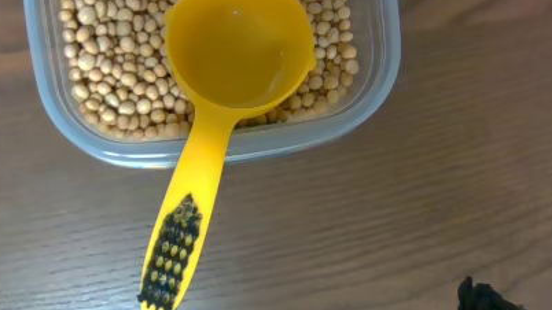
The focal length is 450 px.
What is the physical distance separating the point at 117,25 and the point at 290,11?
0.081 m

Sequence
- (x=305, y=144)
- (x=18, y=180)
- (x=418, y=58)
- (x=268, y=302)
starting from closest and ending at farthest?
(x=305, y=144) → (x=18, y=180) → (x=268, y=302) → (x=418, y=58)

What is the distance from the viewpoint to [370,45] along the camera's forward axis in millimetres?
216

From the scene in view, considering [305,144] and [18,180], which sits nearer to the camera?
[305,144]

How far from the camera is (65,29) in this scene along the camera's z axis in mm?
191

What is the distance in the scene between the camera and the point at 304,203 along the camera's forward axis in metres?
0.276

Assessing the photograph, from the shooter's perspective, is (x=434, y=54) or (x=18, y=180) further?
(x=434, y=54)

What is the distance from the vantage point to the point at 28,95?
24.1 centimetres

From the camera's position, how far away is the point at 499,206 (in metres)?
0.304

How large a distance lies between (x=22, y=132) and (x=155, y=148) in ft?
0.350

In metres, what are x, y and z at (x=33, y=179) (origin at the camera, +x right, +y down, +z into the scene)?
(-0.140, 0.013, 0.241)

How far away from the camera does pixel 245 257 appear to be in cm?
26.8

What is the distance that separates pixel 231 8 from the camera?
211 mm

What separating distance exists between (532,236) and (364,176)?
0.397ft

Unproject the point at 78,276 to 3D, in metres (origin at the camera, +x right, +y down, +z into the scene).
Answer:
(-0.116, 0.071, 0.246)

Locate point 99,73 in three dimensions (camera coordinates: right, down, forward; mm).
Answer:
(-80, -37, 196)

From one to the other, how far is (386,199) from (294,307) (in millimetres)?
88

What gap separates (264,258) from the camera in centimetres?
27.0

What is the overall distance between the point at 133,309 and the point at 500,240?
0.237m

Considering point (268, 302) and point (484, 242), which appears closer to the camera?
point (268, 302)

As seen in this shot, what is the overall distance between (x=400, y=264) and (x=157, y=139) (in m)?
0.176

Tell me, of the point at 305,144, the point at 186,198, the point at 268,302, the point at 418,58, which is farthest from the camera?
the point at 418,58

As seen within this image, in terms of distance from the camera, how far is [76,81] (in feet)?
0.633
